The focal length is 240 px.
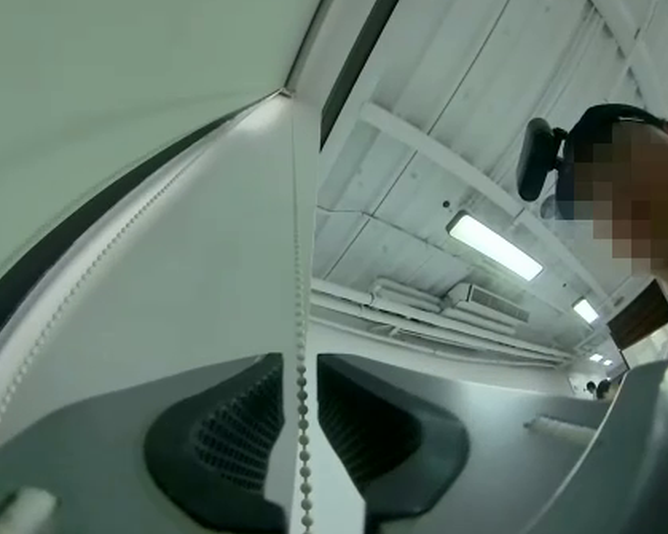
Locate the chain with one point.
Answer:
(302, 313)

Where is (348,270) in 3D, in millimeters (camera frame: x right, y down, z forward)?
(126, 29, 2118)

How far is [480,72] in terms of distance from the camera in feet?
3.470

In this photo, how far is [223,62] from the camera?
25.8 centimetres

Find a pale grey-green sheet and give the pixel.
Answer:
(86, 45)

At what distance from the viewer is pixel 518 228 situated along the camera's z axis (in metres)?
1.603

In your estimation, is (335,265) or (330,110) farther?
(335,265)

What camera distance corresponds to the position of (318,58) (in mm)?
804

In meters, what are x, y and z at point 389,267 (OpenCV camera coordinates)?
(0.482, 0.003, 2.094)

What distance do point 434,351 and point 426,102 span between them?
226.4 centimetres

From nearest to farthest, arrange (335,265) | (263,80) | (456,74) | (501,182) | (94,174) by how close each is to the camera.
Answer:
1. (94,174)
2. (263,80)
3. (456,74)
4. (501,182)
5. (335,265)

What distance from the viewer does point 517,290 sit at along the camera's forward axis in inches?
95.63

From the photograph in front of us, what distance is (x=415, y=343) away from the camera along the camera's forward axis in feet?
7.840

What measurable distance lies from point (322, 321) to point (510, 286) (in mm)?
2014

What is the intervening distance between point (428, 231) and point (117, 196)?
1.934 metres

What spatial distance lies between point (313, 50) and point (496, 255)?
1.731m

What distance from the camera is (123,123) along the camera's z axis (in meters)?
0.137

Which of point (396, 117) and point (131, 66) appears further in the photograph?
point (396, 117)

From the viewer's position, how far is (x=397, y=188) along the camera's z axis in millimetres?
1590
